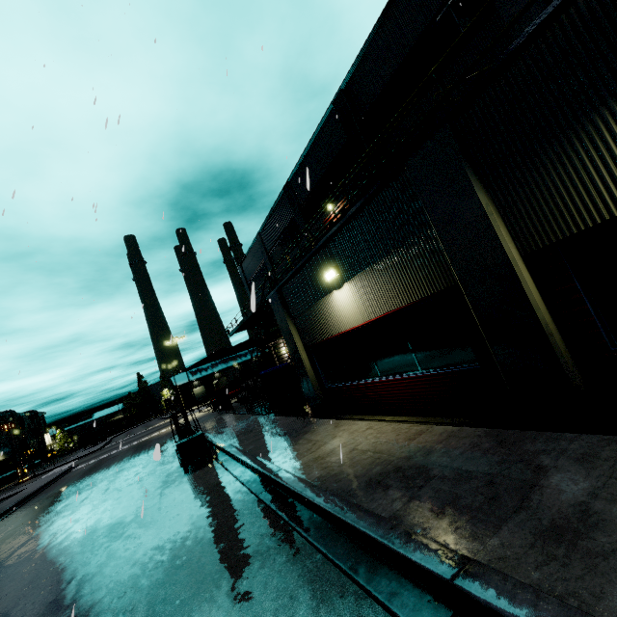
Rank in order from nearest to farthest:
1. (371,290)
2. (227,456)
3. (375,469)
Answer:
(375,469)
(371,290)
(227,456)

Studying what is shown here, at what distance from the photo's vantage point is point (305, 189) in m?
22.5

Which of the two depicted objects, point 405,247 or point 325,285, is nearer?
point 405,247

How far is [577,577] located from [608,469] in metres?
1.53

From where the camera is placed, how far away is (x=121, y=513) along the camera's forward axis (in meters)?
9.78

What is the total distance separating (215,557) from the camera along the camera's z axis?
5121 millimetres

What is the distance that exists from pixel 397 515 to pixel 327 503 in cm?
131

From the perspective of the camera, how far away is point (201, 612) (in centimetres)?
397

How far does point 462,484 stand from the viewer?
13.2 feet

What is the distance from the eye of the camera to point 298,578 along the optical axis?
389 cm

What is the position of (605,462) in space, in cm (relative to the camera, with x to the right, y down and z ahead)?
(329, 170, 341)

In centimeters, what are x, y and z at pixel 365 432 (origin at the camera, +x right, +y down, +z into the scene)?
(139, 299, 745)

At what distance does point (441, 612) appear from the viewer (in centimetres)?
270

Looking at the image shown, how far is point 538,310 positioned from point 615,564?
3027 millimetres

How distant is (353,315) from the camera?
8.49 m

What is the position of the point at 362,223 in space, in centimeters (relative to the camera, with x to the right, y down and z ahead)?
(126, -201, 727)

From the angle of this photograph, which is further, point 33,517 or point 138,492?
point 33,517

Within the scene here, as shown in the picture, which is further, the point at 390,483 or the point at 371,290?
the point at 371,290

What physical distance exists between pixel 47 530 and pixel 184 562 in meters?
10.2

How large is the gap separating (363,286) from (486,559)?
5.75 metres

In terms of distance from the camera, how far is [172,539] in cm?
646

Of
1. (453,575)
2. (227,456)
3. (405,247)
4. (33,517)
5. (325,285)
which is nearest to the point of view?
(453,575)

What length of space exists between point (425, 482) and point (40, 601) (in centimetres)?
785
